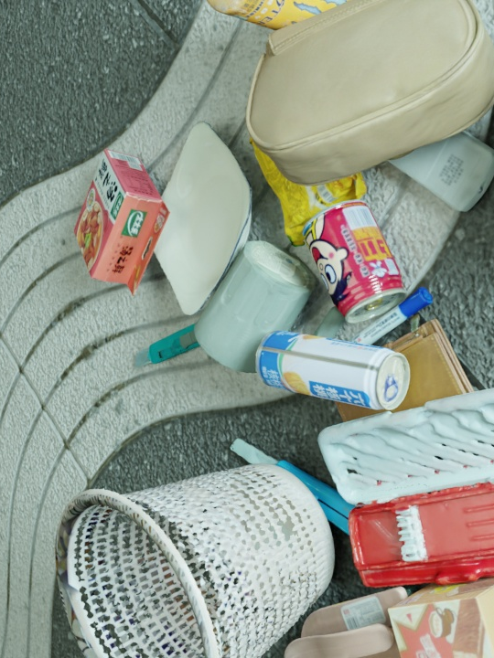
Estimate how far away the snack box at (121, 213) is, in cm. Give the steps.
Edge pixels: (141, 162), (92, 278)
Actual size ≈ 13.9 cm
Size in pixels = √((141 − 92)² + (278 − 162)²) = 126 px
Focal length ≈ 840 px
Depth = focal length × actual size ÷ size in pixels = 840 × 13.9 ÷ 126 = 92.7 cm
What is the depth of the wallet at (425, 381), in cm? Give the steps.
Edge pixels: (337, 411), (455, 352)
Actual size ≈ 11.7 cm
Size in pixels = √((455 − 337)² + (411 − 352)²) = 132 px
Depth = focal length × actual size ÷ size in pixels = 840 × 11.7 ÷ 132 = 74.5 cm
